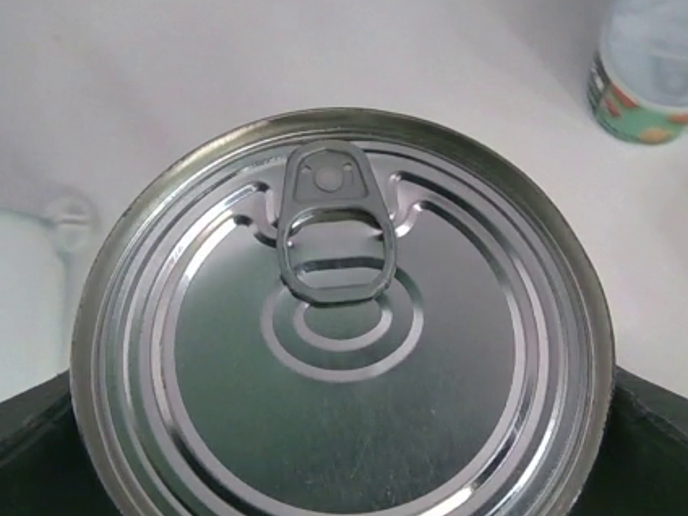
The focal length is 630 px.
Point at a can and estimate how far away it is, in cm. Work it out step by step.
Pixel: (341, 372)
Endpoints: (125, 513), (564, 220)
Span in pixels = √((564 - 125)² + (513 - 220)²) = 528 px
True span ≈ 8.0 cm
Distance from the camera = focal length · true span / span in pixels = 630 · 8.0 / 528 = 9.5 cm
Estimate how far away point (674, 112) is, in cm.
27.8
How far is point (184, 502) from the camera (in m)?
0.087
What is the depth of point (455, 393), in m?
0.093
